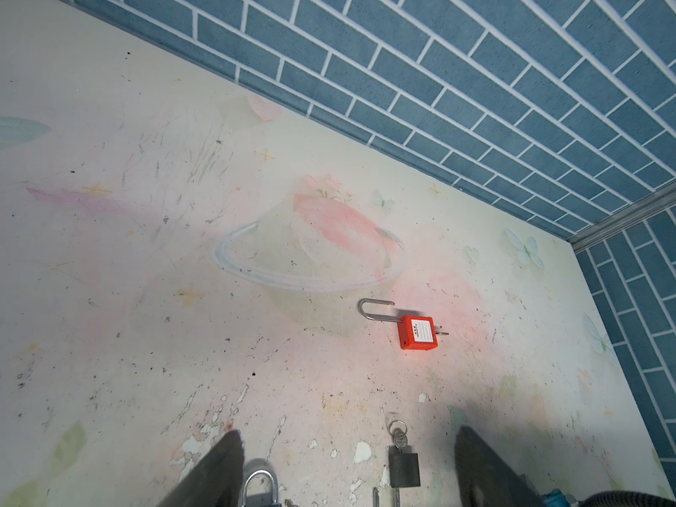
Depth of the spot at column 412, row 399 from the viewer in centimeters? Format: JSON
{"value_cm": 33.1}

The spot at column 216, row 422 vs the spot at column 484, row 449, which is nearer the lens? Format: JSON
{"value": "spot at column 484, row 449"}

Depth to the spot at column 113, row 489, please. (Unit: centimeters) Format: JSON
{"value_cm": 20.1}

